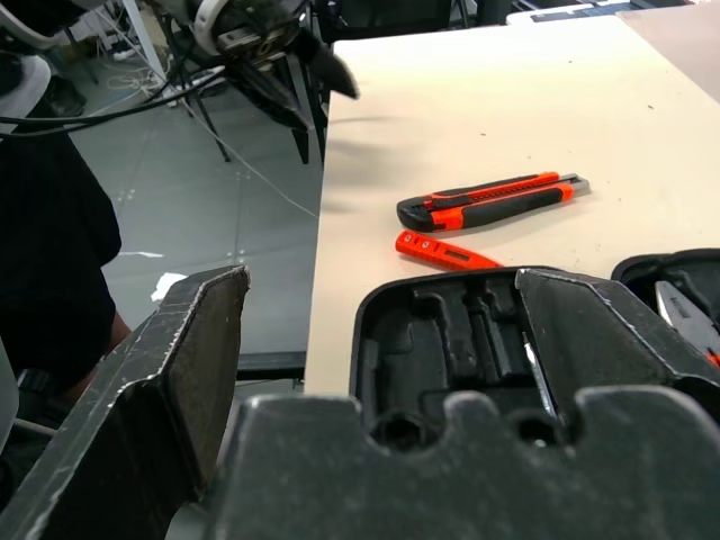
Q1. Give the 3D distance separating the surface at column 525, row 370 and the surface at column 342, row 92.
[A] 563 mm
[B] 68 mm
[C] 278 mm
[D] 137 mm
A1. C

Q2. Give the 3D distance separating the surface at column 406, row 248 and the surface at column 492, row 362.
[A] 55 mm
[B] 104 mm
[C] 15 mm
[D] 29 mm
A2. B

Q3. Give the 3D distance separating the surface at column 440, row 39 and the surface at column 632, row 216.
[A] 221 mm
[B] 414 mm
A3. B

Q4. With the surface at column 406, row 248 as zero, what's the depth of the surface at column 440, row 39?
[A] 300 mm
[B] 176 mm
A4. A

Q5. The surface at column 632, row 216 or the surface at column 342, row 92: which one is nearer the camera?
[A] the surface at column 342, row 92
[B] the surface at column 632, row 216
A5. B

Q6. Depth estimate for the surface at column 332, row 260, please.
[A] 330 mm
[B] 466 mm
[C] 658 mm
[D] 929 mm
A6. A

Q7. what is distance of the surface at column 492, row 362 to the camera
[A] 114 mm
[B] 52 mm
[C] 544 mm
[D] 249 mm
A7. D

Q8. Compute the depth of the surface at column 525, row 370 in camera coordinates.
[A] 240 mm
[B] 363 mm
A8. A

